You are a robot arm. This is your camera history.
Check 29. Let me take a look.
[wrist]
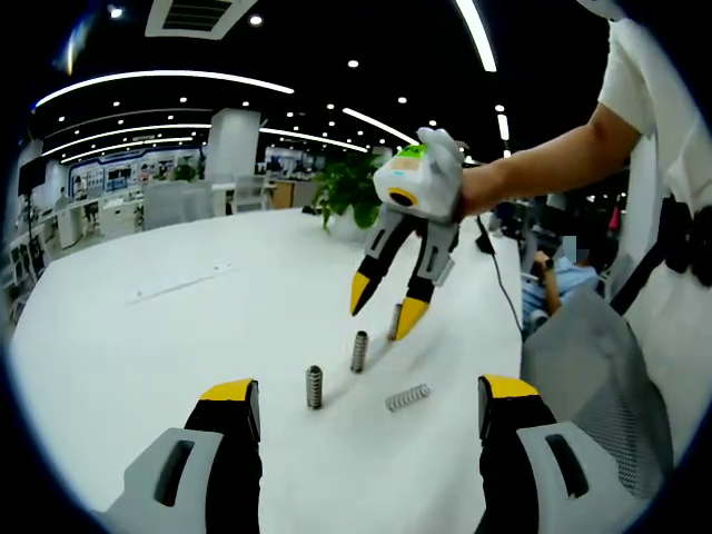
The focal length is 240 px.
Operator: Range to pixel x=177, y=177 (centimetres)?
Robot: 207.2 centimetres
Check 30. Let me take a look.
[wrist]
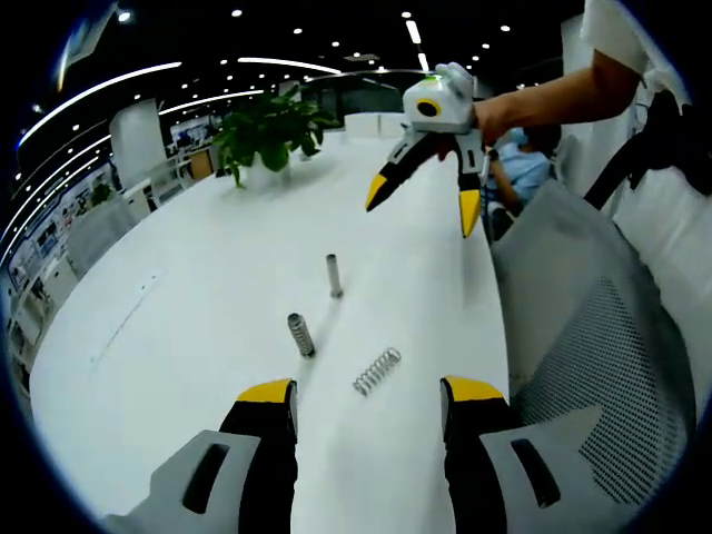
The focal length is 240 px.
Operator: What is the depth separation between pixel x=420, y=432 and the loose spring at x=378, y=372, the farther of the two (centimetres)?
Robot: 4.7 centimetres
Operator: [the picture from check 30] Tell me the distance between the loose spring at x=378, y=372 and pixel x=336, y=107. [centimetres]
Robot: 584.2 centimetres
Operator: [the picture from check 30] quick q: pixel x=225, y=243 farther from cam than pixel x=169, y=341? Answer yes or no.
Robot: yes
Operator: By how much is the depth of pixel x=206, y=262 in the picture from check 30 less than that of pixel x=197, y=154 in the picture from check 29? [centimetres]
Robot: 390.8 centimetres
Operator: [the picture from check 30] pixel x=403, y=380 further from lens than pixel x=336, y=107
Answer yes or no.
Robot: no
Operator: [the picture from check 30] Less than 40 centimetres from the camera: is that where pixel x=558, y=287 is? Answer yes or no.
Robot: yes
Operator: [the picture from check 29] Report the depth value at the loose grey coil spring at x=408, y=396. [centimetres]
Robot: 23.4 centimetres
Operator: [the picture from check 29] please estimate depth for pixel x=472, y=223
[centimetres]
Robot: 141.5 centimetres
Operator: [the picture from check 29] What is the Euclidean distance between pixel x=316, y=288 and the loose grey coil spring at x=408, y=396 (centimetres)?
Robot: 28.6 centimetres
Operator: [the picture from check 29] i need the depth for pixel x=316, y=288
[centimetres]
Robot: 45.7 centimetres
